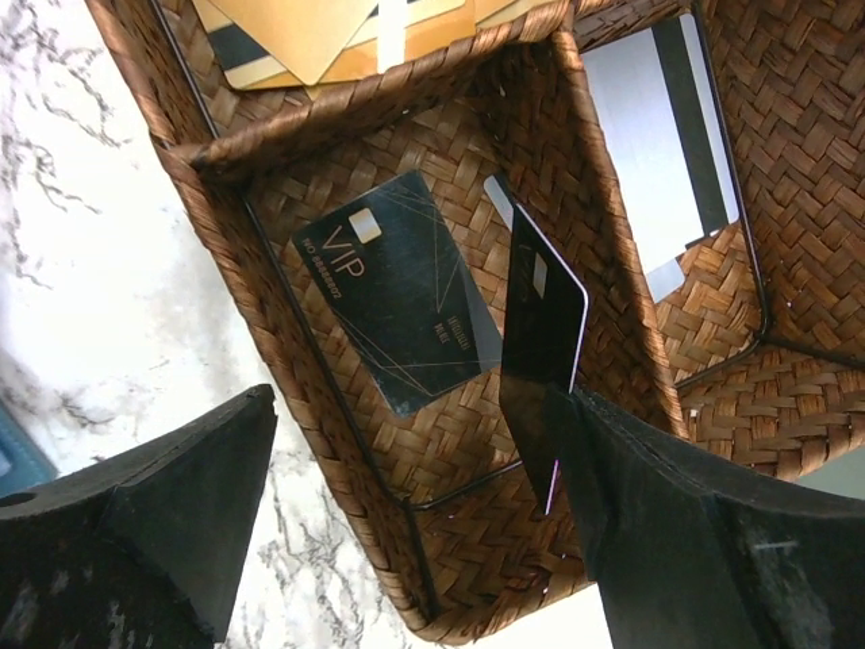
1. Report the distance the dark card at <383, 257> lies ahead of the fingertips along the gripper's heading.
7.1 centimetres
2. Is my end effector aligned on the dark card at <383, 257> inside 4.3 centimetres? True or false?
True
